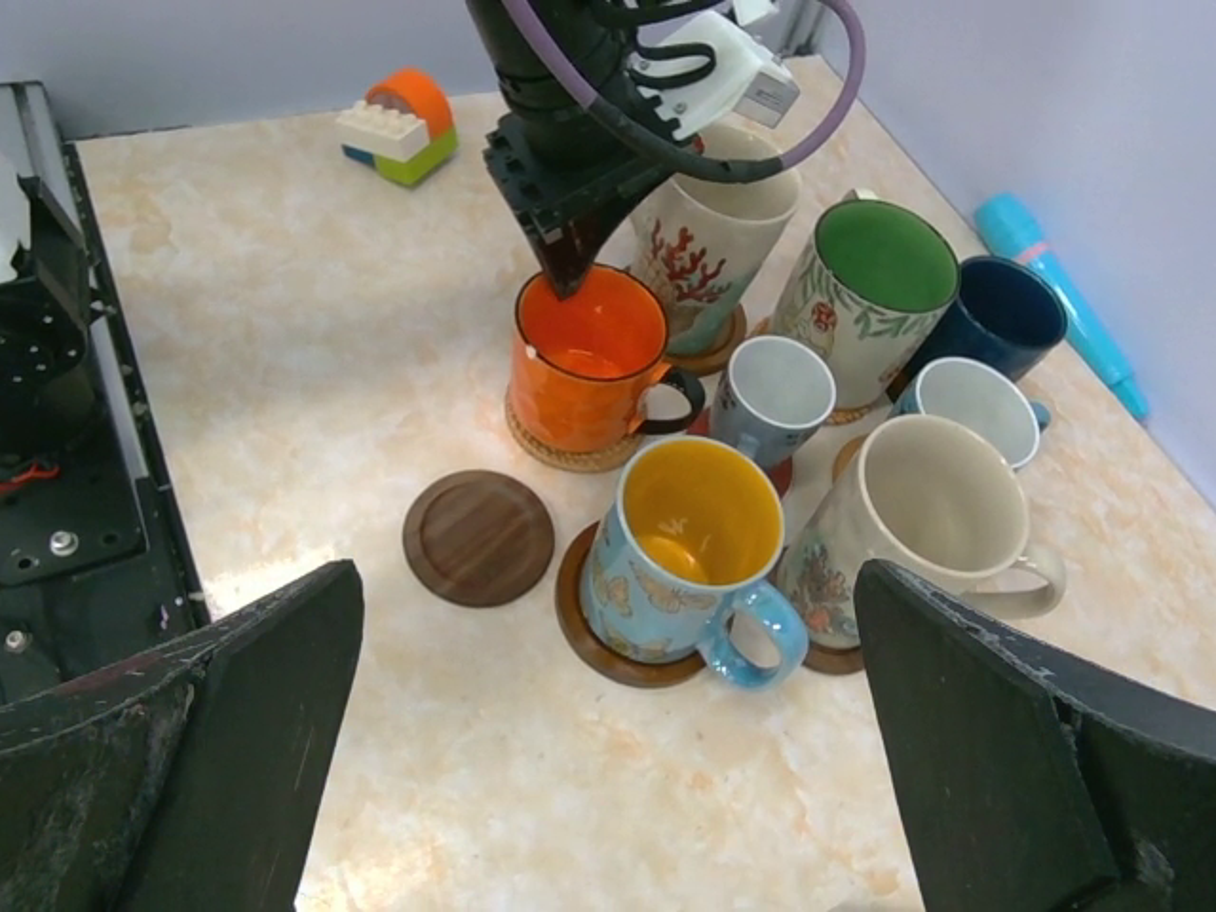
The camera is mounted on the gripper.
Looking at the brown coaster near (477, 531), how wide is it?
8.9 cm.
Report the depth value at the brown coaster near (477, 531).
49.6 cm.
